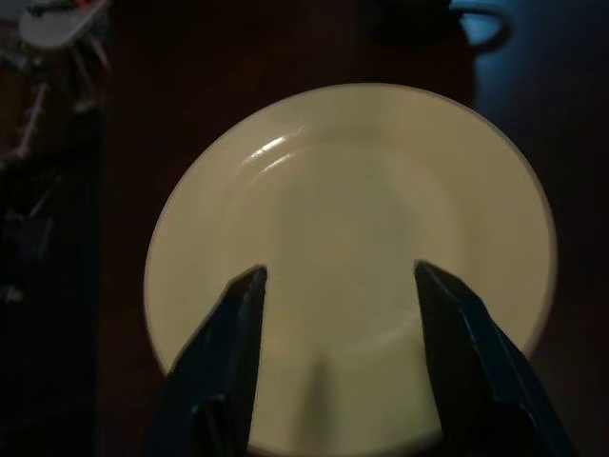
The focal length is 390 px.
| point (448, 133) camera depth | 8.4 inches |
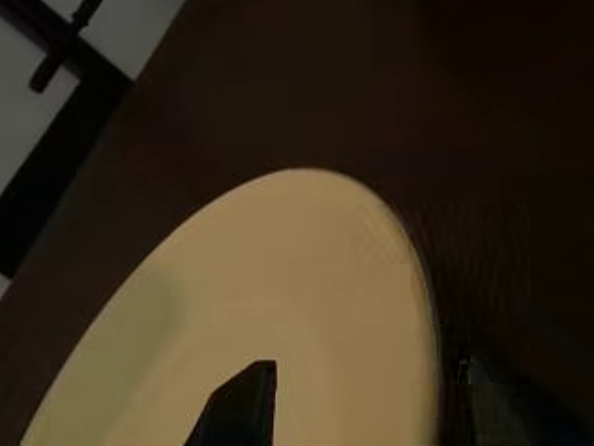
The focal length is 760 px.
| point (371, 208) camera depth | 7.5 inches |
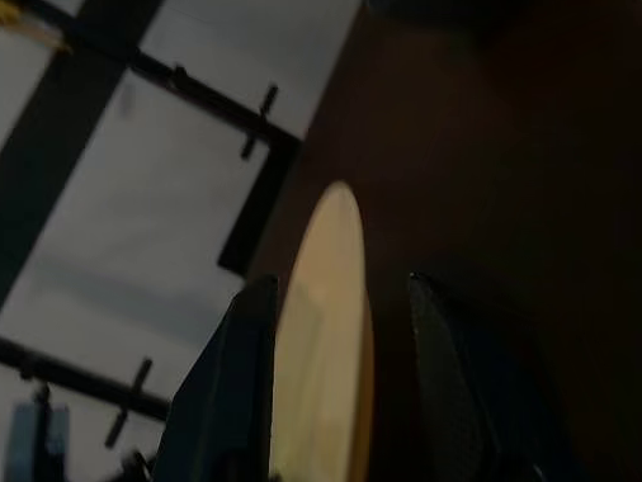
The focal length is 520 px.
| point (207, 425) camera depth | 2.7 inches |
